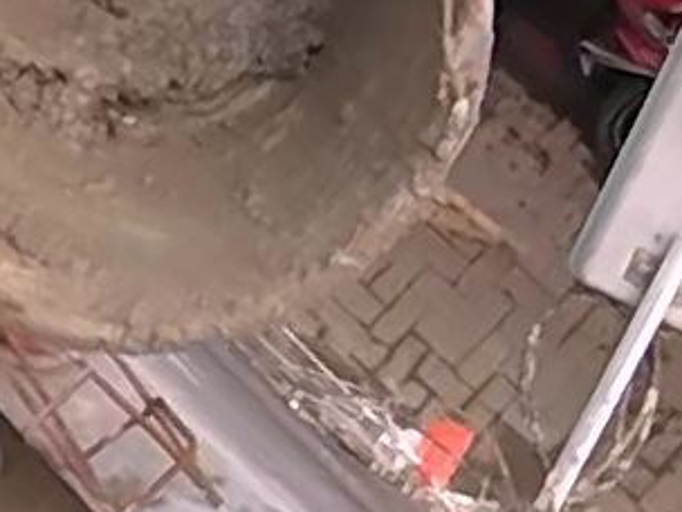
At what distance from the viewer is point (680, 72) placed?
2.977 feet

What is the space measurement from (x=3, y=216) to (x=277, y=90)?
0.526ft

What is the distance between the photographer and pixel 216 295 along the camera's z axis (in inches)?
20.30

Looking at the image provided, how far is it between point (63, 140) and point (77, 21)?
58 mm

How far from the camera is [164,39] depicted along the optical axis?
0.610 m

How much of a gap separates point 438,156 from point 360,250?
0.049 m

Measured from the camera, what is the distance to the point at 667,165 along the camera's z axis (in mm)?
930

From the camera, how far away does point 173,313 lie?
1.655ft

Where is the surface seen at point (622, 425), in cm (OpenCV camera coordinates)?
(23.2, 14.0, 105.3)

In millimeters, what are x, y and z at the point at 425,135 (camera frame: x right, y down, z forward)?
(32, -45, 485)

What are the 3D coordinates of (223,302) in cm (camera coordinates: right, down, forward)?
(-4.6, 1.8, 51.1)

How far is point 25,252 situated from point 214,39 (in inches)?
5.92

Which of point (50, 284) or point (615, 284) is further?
point (615, 284)

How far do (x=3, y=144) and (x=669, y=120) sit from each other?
530 mm

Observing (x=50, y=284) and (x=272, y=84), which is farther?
(x=272, y=84)

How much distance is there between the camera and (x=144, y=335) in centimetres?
50.2

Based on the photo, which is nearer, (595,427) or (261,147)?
(261,147)

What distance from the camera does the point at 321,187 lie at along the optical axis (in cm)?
53.2

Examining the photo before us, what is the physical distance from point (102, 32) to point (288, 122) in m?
0.095

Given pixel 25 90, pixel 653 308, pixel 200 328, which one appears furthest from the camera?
pixel 653 308

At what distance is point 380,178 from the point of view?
1.642 feet

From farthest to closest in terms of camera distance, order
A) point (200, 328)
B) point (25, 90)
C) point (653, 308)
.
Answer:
point (653, 308) → point (25, 90) → point (200, 328)

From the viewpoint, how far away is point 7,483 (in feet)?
3.295
